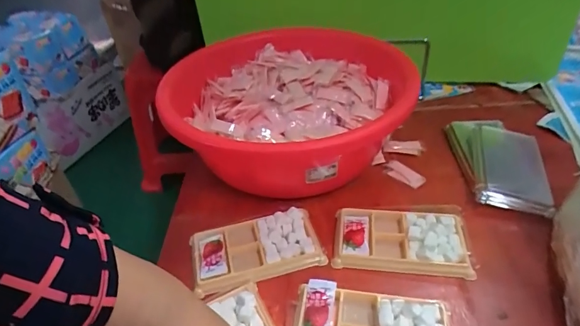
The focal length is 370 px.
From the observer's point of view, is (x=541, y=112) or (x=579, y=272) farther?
(x=541, y=112)

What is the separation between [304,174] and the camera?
40.2cm

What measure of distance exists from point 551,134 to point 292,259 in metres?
0.40

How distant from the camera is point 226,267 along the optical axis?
0.39 m

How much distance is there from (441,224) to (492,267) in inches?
2.43

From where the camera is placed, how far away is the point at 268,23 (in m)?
0.55

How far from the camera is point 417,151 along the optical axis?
0.51 metres

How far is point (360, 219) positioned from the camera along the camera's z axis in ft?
1.39

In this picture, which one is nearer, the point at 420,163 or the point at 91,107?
the point at 420,163

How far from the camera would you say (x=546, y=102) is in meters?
0.57

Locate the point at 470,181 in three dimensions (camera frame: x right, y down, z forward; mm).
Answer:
(219, 23, 456)

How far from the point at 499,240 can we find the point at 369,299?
0.16m

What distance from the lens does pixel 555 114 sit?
0.54 metres

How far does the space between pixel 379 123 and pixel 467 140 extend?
187 mm

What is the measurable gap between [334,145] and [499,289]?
0.691 feet

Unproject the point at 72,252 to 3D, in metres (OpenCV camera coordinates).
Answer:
(-0.124, 0.051, 0.213)

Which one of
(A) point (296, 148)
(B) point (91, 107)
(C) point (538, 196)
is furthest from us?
(B) point (91, 107)

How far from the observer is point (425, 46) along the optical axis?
577 mm

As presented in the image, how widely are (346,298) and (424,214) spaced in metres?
0.13

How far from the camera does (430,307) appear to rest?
13.24 inches

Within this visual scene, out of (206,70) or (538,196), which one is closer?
(538,196)

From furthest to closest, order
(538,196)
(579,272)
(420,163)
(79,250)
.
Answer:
(420,163)
(538,196)
(579,272)
(79,250)

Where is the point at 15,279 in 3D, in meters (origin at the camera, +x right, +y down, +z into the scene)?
(-0.138, 0.059, 0.189)
